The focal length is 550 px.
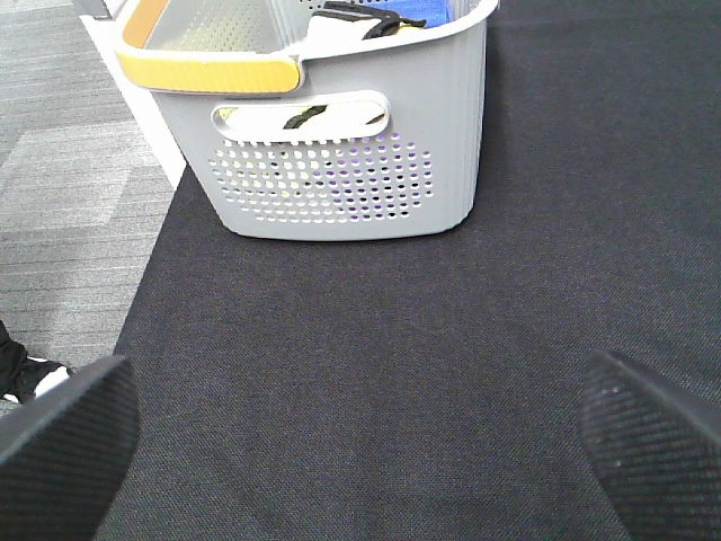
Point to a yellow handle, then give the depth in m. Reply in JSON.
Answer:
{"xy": [207, 69], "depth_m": 0.342}

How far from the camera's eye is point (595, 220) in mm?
453

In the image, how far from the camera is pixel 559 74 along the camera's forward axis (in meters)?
0.58

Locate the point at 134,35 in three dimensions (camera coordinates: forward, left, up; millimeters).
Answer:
(391, 156, 146)

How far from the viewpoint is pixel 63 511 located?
9.1cm

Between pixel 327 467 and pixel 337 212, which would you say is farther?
pixel 337 212

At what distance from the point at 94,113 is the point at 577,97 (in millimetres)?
1774

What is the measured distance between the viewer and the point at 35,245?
4.971ft

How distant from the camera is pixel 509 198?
0.48m

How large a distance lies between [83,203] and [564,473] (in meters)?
1.57

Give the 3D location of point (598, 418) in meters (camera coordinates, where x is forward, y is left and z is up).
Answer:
(0.116, -0.050, -0.036)

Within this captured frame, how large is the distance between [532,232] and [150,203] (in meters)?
1.32

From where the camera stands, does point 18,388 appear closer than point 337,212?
No

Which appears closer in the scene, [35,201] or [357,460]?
[357,460]

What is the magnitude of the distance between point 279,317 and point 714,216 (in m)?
0.35

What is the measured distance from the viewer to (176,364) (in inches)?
16.73

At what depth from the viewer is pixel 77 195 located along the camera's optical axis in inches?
63.98

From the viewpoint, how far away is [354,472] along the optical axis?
1.160ft
